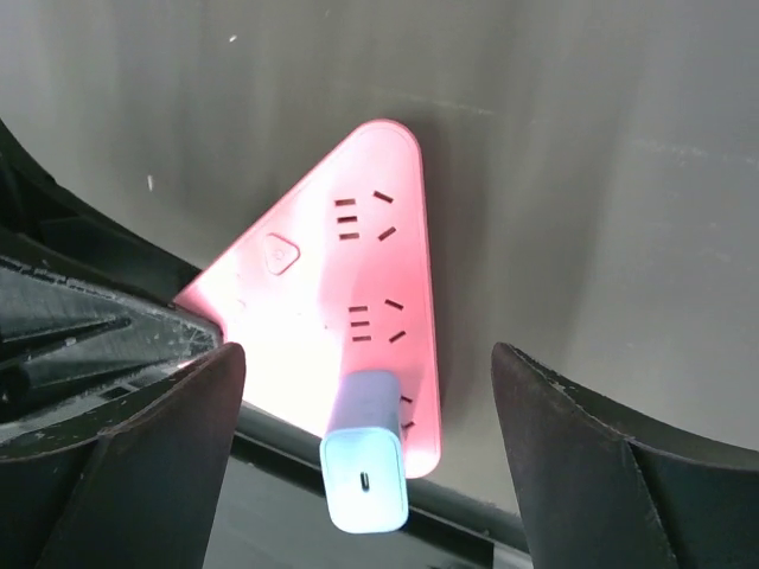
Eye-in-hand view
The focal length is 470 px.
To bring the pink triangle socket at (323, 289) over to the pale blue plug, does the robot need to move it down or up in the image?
down

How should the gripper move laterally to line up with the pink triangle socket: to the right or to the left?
left

